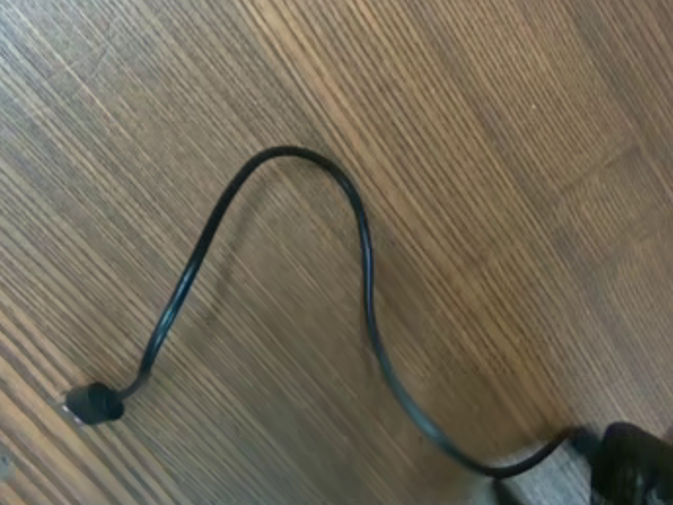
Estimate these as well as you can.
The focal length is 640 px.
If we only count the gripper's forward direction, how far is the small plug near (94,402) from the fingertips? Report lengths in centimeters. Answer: Depth-wise, along the approach, the small plug near (94,402) lies in front of the fingers by 10.2 centimeters.
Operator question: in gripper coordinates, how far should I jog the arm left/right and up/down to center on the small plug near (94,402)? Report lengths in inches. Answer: The sideways and vertical offset from the gripper's axis to the small plug near (94,402) is 2.8 inches to the left and 3.2 inches down.
